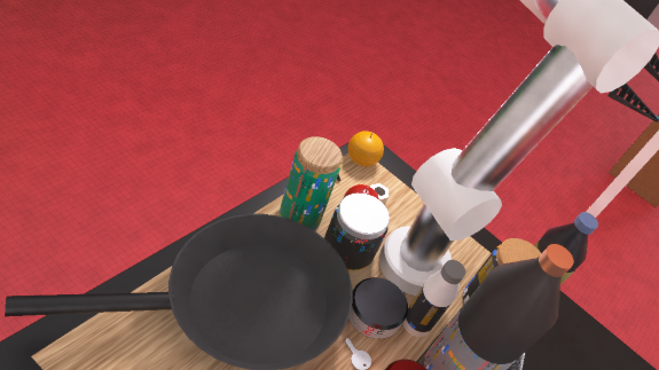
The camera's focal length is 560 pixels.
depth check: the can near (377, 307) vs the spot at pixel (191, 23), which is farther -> the spot at pixel (191, 23)
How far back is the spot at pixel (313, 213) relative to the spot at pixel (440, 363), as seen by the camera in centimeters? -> 15.9cm
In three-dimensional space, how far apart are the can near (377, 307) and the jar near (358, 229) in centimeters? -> 11.3cm
